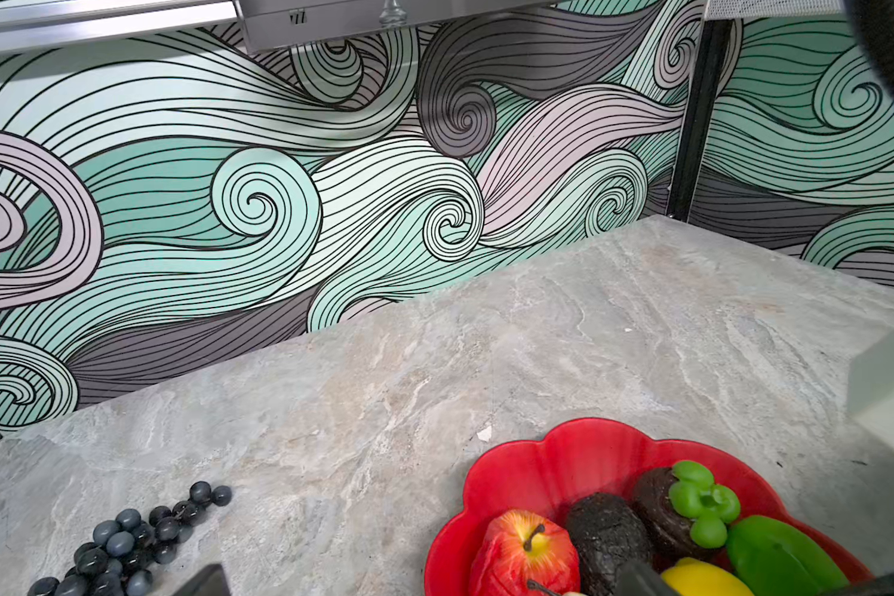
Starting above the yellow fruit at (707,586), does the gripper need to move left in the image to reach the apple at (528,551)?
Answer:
yes
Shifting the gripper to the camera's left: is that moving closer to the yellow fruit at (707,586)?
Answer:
no
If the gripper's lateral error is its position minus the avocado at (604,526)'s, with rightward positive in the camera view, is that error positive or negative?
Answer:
negative
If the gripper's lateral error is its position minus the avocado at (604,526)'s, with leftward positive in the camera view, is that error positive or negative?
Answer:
positive
